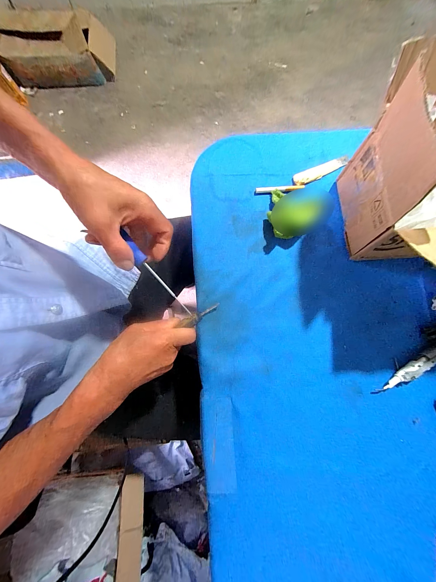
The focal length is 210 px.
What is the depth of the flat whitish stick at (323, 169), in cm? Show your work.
Edge pixels: (292, 182), (348, 159)
Actual size ≈ 10.9 cm
Apparent size = √((348 - 292)² + (182 - 159)²) = 61 px
Depth = focal length × actual size / apparent size = 210 × 10.9 / 61 = 37.5 cm
